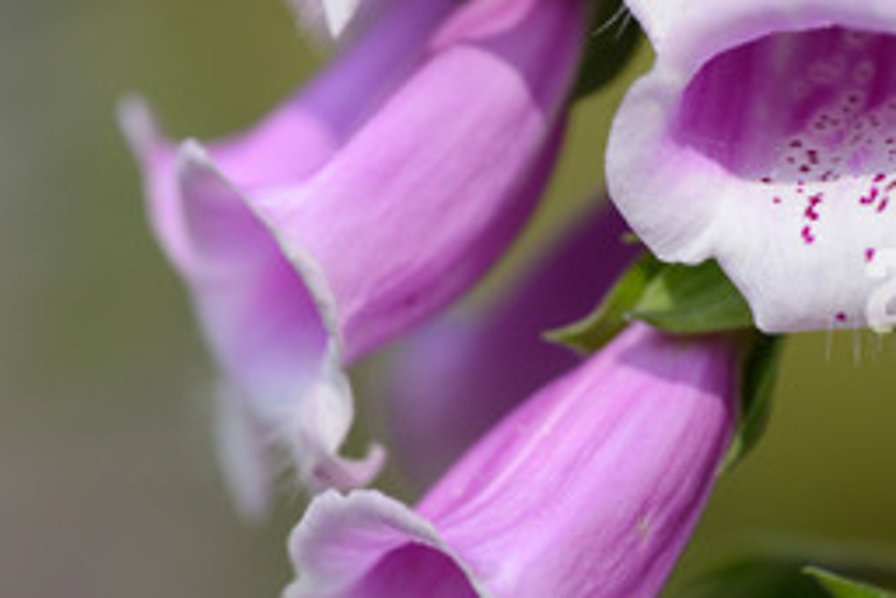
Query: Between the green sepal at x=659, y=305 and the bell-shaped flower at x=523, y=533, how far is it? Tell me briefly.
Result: Estimated: 0.6 inches.
